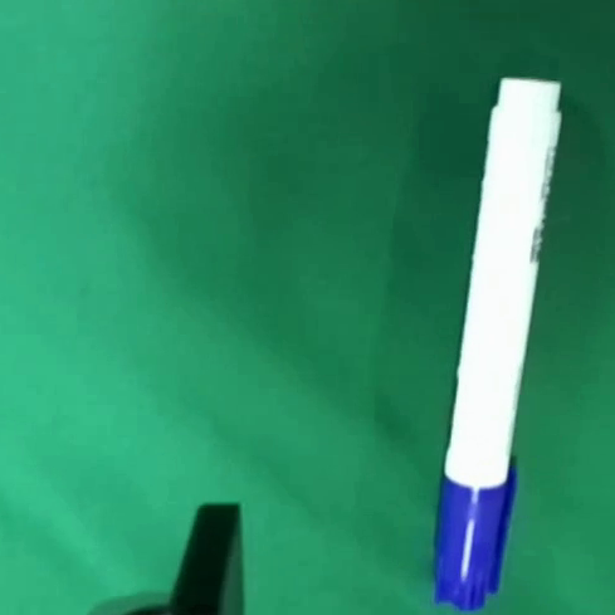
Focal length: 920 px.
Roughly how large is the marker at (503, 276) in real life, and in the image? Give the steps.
True size: about 13.1 cm
Edges: (463, 609), (528, 79)
Size in pixels = sqrt((528 - 463)^2 + (609 - 79)^2) = 534 px
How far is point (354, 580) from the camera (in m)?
0.26
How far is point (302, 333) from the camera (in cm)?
22.6
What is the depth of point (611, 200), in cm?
21.9
